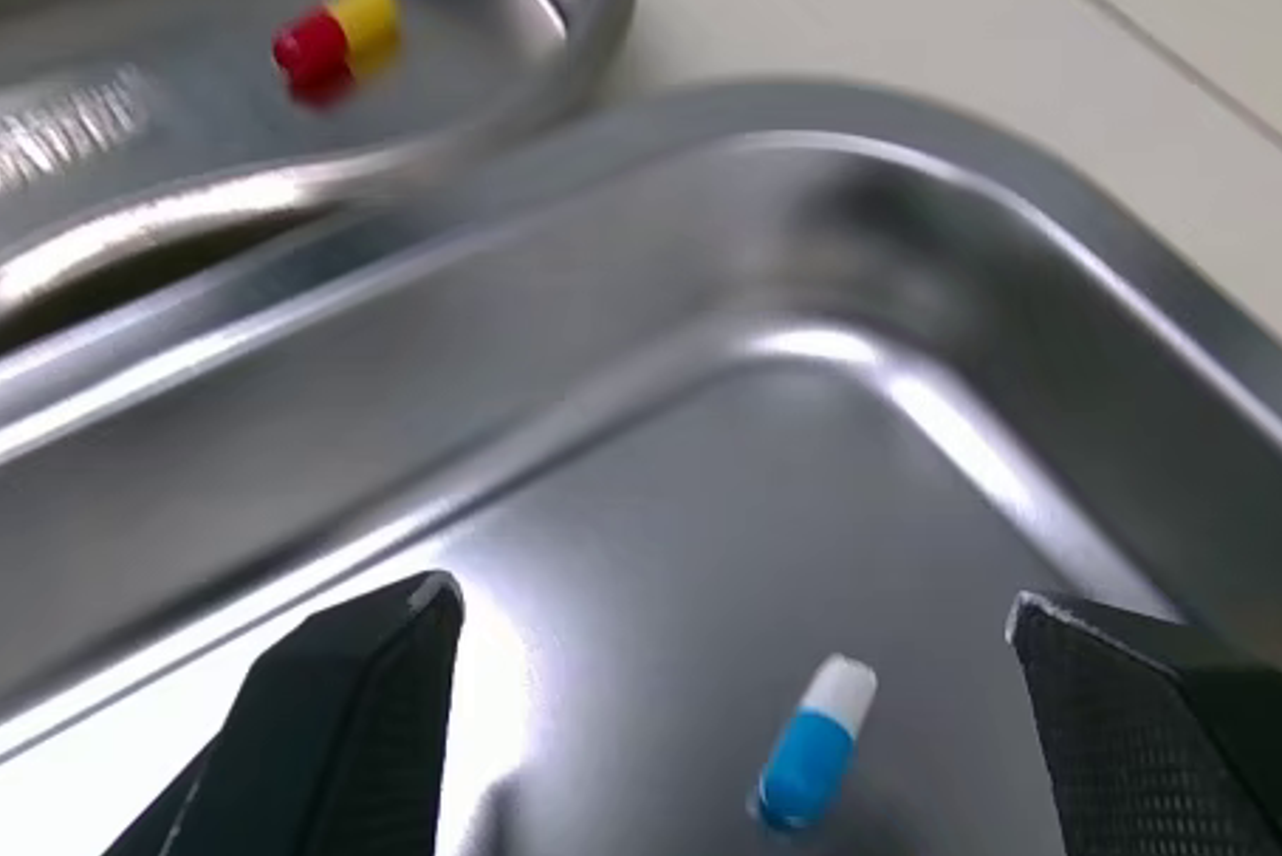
Operator: If a point cloud filter discards everything nearer than a cutoff distance, which of the small blue-white capsule at <809, 764> or the red-yellow capsule at <351, 26> could survive while the other is cut?
Robot: the red-yellow capsule
Operator: If the small blue-white capsule at <809, 764> tows the red-yellow capsule at <351, 26> behind it, which way is the pair heading in the image, right or left?
Robot: right
Operator: Tapping the red-yellow capsule at <351, 26> on its left side as the camera sees it: will that move the red-yellow capsule at <351, 26> away from the small blue-white capsule at <809, 764>?
Robot: no
Operator: Which of the red-yellow capsule at <351, 26> or the small blue-white capsule at <809, 764> sits with a smaller gap to the image's upper border?
Robot: the red-yellow capsule
